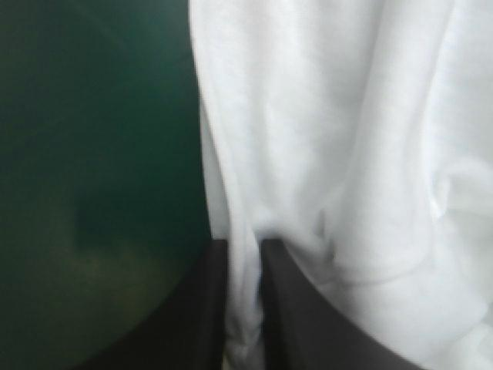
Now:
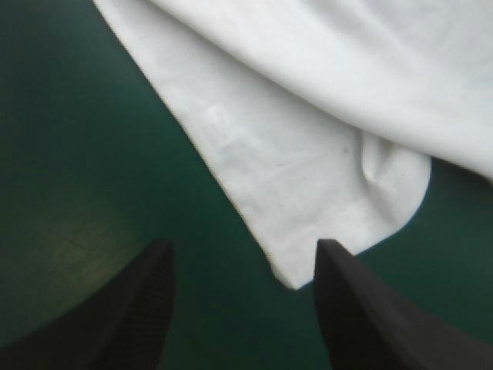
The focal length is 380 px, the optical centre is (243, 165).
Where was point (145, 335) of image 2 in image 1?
on the gripper
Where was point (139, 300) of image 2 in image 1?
on the gripper
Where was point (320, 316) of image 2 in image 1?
on the gripper
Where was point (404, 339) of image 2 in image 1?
on the gripper
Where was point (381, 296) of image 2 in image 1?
on the gripper
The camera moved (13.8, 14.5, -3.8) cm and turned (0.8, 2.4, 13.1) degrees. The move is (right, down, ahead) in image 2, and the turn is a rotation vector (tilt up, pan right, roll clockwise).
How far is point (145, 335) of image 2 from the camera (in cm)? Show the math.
In image 1: it moves with the camera, so can't triangulate
Estimated depth ~ 9.1 cm
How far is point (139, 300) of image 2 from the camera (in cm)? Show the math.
In image 1: it moves with the camera, so can't triangulate
Estimated depth ~ 8.5 cm
